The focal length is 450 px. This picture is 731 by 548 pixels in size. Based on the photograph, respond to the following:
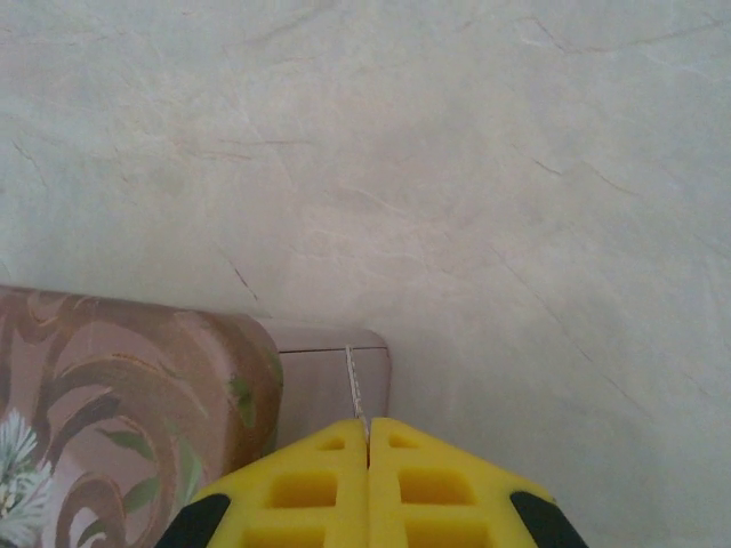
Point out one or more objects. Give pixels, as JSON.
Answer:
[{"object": "thin key", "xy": [356, 388]}]

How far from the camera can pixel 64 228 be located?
23.7 centimetres

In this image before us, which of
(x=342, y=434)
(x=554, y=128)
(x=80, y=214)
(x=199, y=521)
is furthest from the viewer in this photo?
(x=80, y=214)

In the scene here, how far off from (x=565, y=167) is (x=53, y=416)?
15.1 cm

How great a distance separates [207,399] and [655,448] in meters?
0.119

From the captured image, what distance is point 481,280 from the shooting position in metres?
0.146

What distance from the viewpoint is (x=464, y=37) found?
159 millimetres

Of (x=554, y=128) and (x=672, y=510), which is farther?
(x=554, y=128)

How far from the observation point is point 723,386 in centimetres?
11.8

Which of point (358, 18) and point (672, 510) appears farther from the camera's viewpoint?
point (358, 18)

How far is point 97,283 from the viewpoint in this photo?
221 millimetres

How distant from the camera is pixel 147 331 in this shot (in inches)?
3.31

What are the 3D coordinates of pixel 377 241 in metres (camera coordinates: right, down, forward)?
(0.006, -0.012, 0.163)

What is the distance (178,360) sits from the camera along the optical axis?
80 millimetres

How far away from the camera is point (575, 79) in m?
0.142

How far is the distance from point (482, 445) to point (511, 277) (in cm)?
5.3

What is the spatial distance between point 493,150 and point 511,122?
0.010 metres

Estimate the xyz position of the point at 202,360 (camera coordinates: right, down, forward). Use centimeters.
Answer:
(-2.7, 1.5, 7.8)
